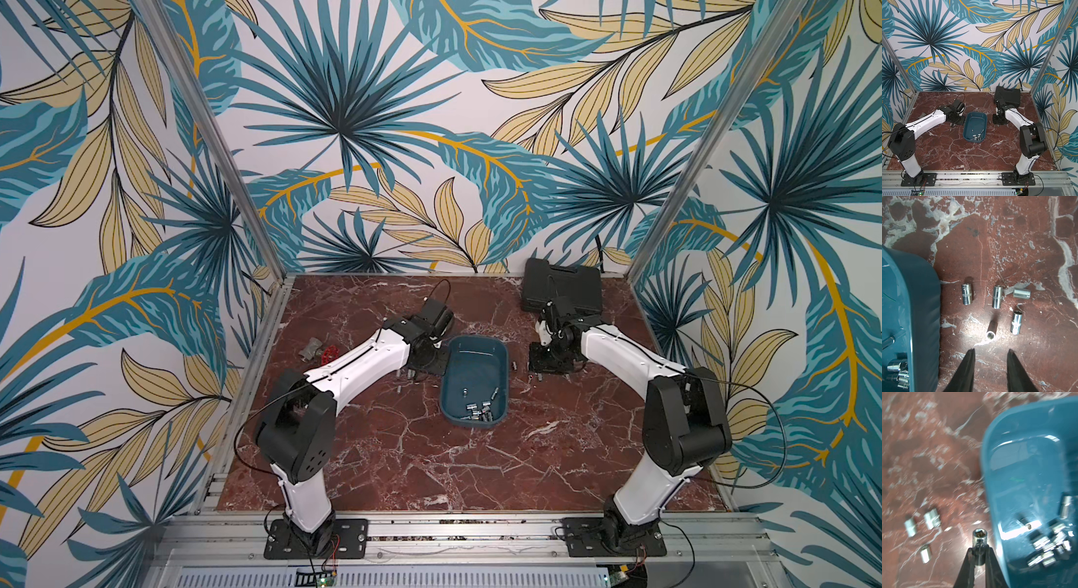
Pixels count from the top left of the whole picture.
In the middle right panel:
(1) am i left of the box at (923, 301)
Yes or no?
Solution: No.
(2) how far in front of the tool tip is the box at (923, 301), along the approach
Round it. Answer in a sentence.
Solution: Only counting the approach direction, the box at (923, 301) is forward of the fingertip plane by 3 cm.
